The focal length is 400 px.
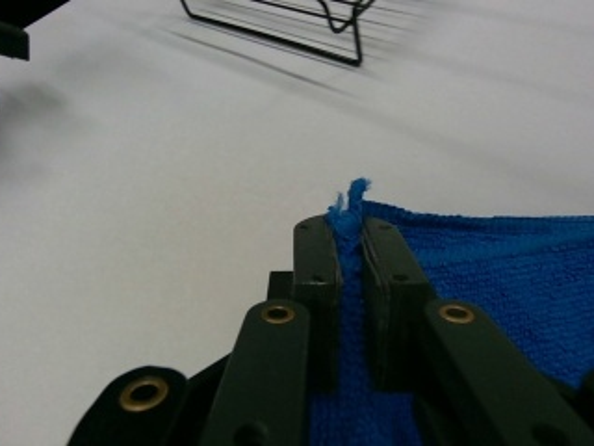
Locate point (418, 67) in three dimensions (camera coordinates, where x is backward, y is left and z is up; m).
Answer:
(-0.260, -0.079, 0.101)

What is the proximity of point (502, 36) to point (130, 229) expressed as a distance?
0.865 feet

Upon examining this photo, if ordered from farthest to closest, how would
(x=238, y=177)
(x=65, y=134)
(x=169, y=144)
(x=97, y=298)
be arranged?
(x=65, y=134)
(x=169, y=144)
(x=238, y=177)
(x=97, y=298)

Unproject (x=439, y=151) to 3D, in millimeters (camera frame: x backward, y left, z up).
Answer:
(-217, -77, 39)

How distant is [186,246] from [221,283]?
1.35 inches

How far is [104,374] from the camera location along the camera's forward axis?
0.188 m

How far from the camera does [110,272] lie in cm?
22.3

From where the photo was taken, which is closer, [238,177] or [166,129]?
[238,177]

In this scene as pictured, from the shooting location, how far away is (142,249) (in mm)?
227

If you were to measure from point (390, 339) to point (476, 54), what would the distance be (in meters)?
0.241

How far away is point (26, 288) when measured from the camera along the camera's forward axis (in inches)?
9.09

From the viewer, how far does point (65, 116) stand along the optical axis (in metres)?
0.329

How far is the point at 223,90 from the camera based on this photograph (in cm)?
29.7

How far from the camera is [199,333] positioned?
0.189 metres

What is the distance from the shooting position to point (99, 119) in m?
0.315

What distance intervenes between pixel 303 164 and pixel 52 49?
1.106 ft

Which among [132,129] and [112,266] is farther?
[132,129]
